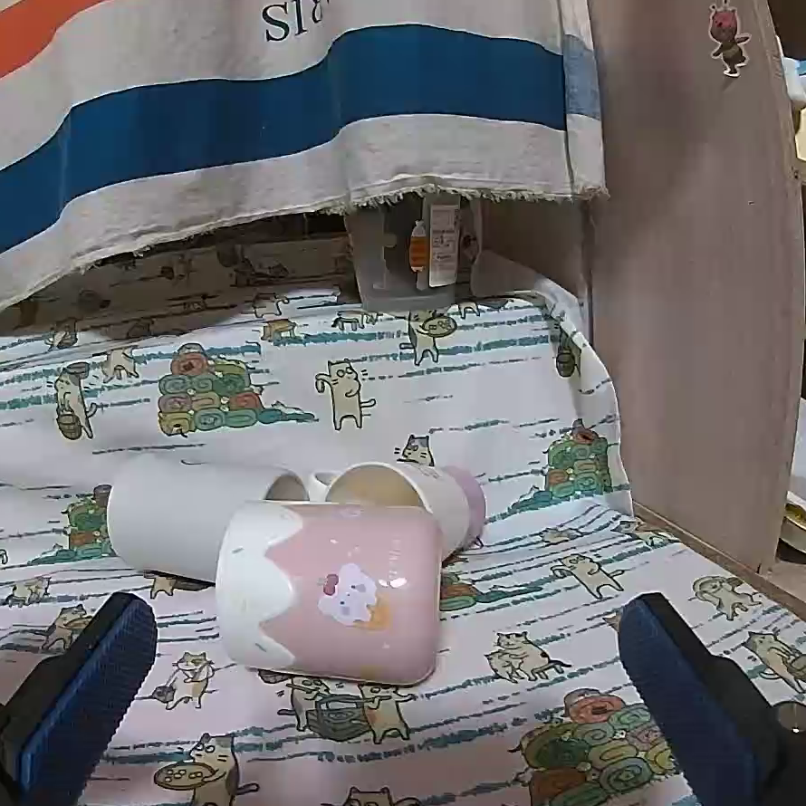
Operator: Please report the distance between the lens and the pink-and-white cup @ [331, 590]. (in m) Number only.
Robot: 0.217
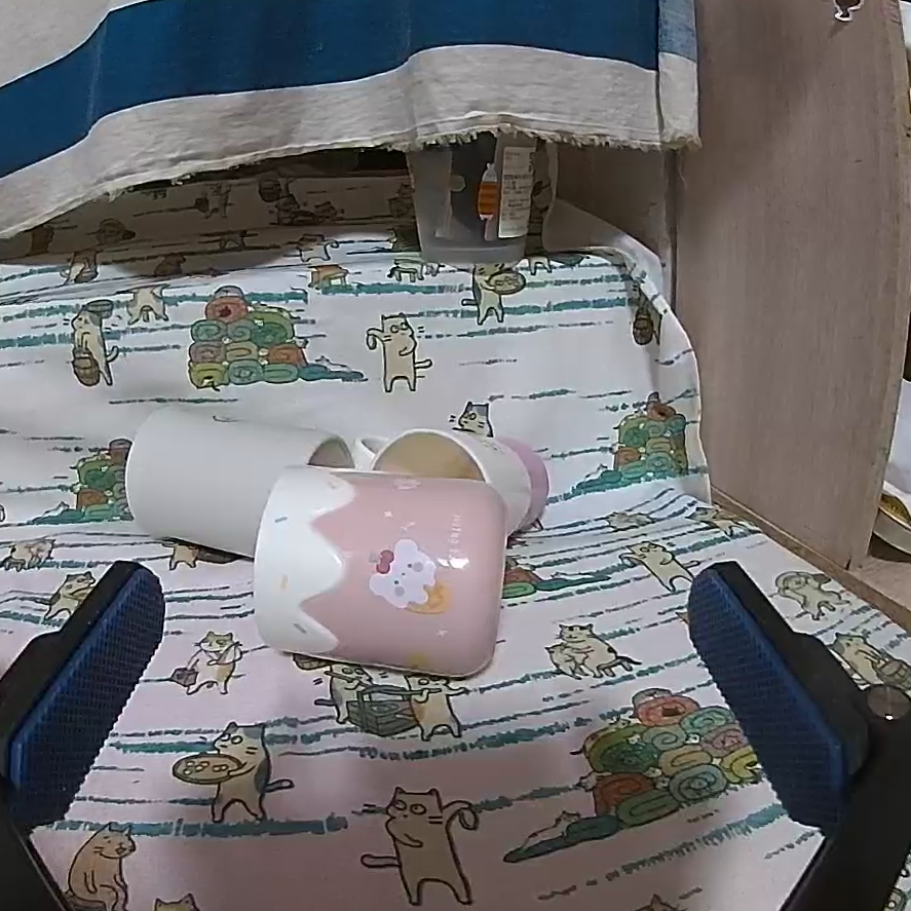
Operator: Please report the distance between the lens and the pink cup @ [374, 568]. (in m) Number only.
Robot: 0.222
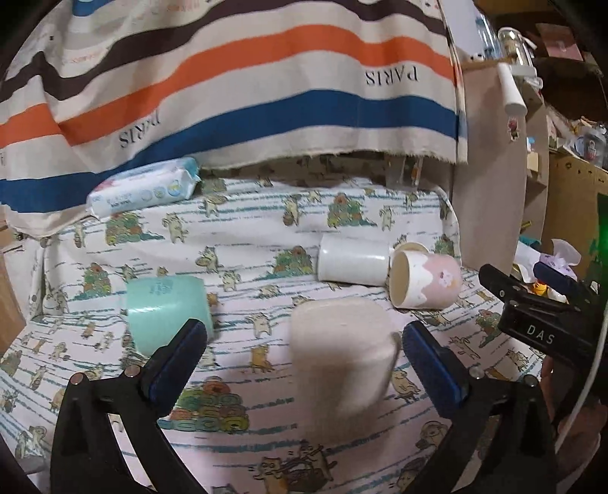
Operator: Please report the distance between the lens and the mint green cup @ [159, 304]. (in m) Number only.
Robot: 0.198
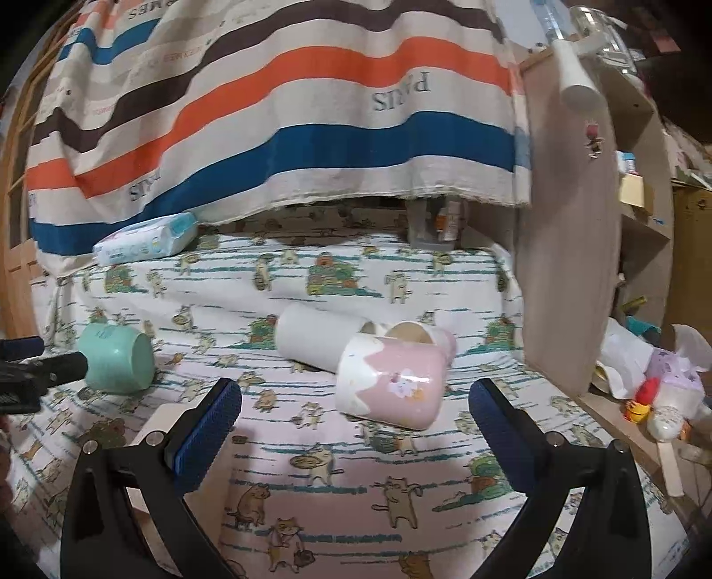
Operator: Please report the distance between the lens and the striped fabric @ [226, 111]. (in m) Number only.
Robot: 0.331
